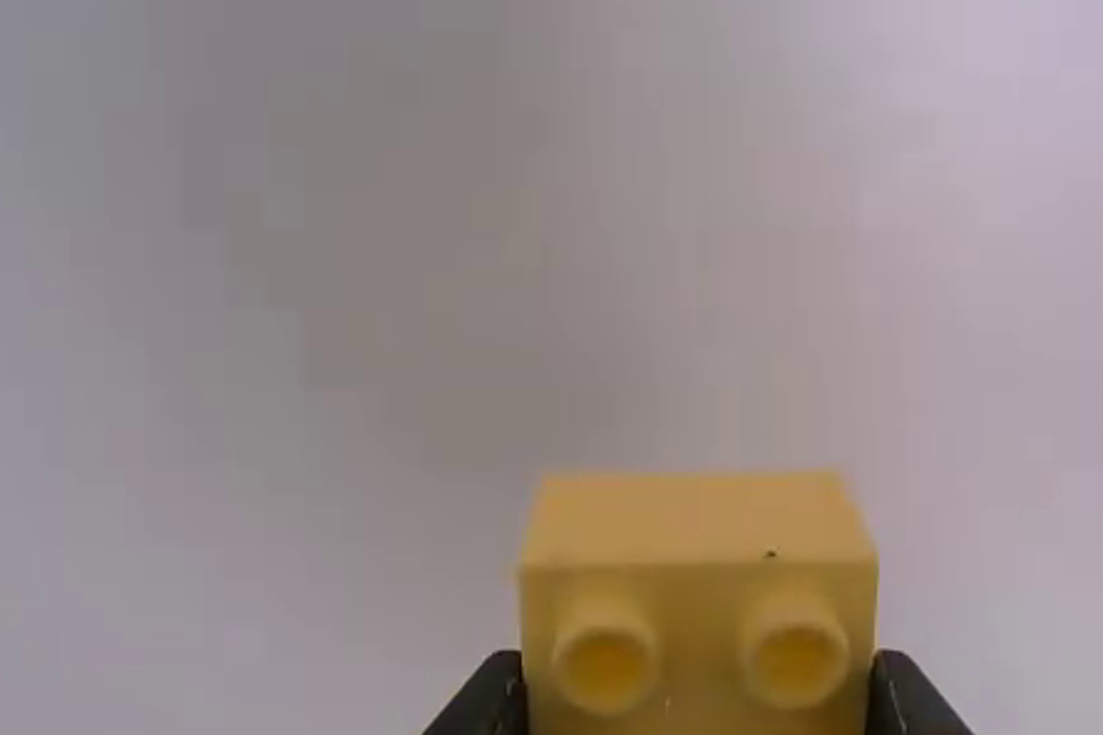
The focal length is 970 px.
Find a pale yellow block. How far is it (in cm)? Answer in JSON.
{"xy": [696, 607], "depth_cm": 8.4}
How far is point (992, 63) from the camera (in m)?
0.141
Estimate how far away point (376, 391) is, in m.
0.166
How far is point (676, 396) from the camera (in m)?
0.165
